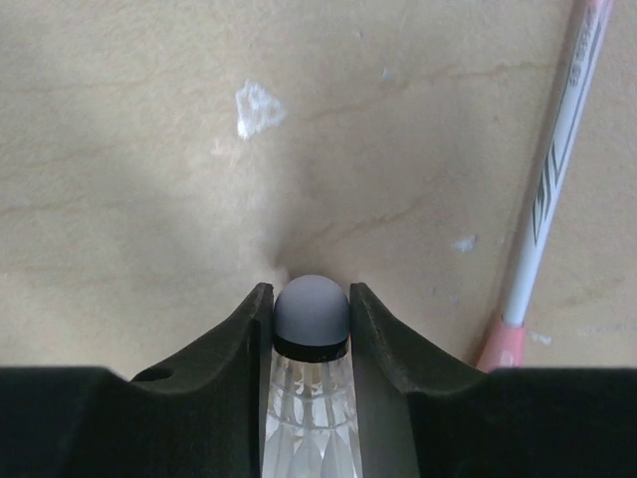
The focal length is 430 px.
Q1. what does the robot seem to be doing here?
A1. it seems to be gripping a shuttlecock to pick it up or put it down on a wooden surface.

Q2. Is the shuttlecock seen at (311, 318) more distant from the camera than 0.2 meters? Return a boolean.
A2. false

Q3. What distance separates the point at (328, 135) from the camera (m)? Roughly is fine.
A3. 0.14

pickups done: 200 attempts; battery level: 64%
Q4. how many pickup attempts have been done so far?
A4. 200 attempts

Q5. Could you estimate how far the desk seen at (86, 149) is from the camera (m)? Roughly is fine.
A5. 0.15

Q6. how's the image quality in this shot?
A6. it's a bit soft and blurry, with fairly even, dull lighting.

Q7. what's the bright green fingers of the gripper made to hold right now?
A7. the fingers are black, not green, and they're on a shuttlecock

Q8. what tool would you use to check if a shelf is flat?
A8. a spirit level

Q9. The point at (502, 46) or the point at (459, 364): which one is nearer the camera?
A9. point at (459, 364)

